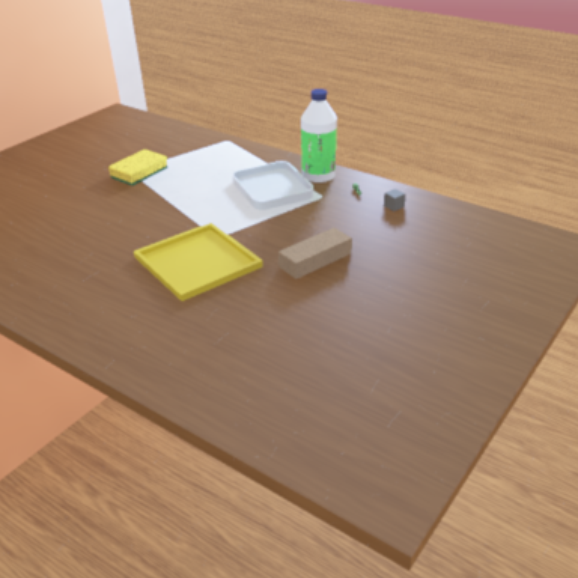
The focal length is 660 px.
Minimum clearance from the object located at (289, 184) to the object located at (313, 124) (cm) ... 1.2
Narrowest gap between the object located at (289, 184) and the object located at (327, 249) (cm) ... 15.9
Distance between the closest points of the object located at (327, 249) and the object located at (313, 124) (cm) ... 23.0
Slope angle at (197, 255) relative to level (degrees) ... 0
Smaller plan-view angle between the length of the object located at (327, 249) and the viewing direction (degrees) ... 53
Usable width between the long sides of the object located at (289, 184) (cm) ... 11.7
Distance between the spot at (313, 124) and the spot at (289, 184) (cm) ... 12.4
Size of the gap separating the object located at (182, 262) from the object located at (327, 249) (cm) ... 2.6
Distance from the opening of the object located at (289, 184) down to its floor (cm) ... 1.4
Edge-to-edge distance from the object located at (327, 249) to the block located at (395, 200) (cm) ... 15.5
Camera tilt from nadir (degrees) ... 55
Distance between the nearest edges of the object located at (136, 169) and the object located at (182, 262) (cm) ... 24.0
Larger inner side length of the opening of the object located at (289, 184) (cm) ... 13.8
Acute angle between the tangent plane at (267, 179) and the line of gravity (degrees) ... 89
